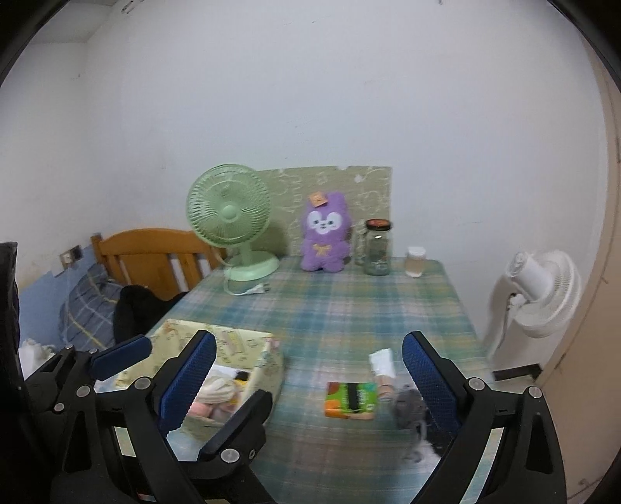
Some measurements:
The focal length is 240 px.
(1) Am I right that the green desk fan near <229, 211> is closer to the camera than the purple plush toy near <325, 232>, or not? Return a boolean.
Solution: true
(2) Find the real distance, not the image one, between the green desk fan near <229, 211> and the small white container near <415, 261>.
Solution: ~48.5 cm
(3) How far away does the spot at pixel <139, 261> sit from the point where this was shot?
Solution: ~94.2 cm
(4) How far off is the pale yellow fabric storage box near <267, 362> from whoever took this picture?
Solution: ~28.5 cm
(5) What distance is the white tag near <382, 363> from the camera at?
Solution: ~34.9 cm
